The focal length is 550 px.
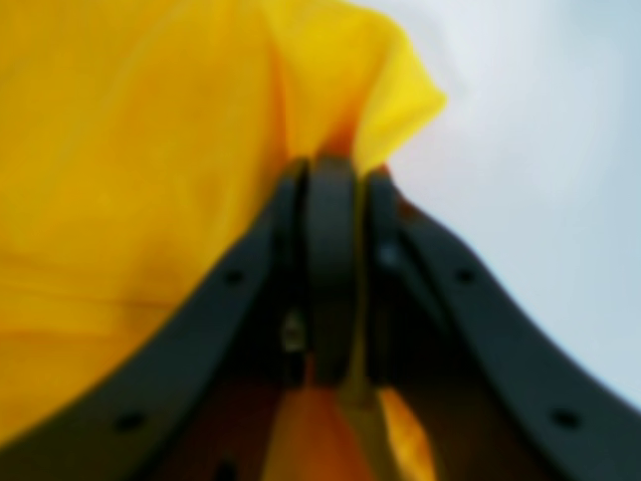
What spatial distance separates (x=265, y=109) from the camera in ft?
0.408

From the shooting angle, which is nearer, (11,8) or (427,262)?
(427,262)

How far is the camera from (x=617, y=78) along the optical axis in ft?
0.399

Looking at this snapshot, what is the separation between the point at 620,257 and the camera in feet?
0.406

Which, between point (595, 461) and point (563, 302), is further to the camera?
point (563, 302)

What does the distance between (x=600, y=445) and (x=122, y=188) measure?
11.7 cm

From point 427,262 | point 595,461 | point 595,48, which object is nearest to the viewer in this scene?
point 595,461

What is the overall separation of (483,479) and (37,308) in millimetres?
117

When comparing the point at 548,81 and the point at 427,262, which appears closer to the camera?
the point at 427,262

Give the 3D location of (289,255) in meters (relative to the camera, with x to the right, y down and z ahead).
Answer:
(-0.005, 0.003, 0.095)

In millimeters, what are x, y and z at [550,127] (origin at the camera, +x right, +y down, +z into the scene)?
(55, -27, 126)

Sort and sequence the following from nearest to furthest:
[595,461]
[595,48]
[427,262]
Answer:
[595,461], [427,262], [595,48]

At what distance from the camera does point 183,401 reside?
0.062m

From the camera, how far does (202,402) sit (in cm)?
6.4

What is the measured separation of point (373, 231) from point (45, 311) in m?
0.092

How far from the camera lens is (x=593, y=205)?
125mm

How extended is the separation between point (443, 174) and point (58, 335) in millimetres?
104

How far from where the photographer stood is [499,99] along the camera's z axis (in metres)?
0.129

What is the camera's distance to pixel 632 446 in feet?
0.172

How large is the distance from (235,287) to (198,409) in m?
0.023

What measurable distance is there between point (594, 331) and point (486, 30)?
2.99 inches

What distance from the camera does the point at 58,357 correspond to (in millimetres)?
140

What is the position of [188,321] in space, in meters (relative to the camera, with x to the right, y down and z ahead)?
(-0.018, 0.011, 0.076)
